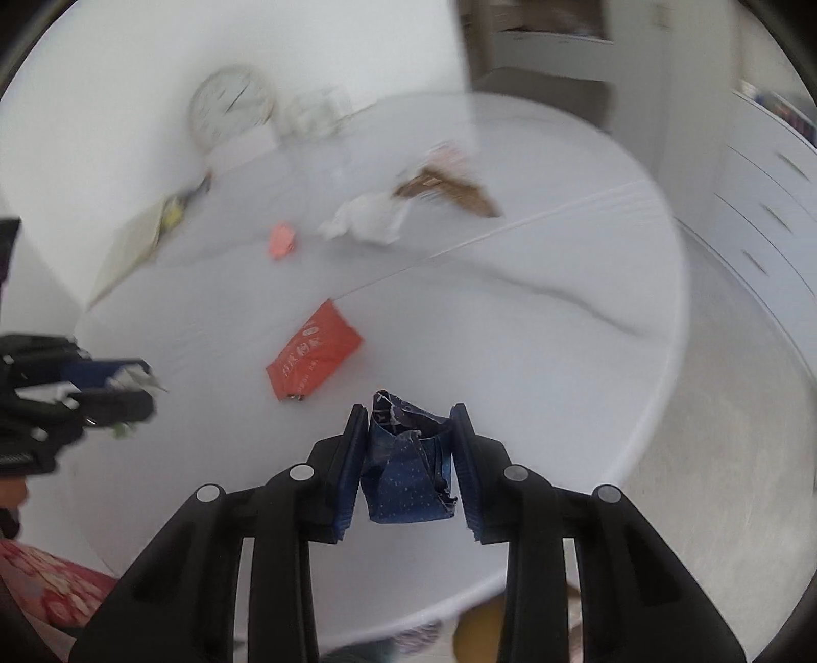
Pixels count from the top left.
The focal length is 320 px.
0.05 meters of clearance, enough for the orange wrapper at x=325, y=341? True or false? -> True
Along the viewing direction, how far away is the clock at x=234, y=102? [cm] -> 57.7 centimeters
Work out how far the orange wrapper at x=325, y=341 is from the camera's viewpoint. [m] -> 0.210 meters
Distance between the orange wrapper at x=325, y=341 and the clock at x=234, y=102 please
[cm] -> 84.5 centimeters
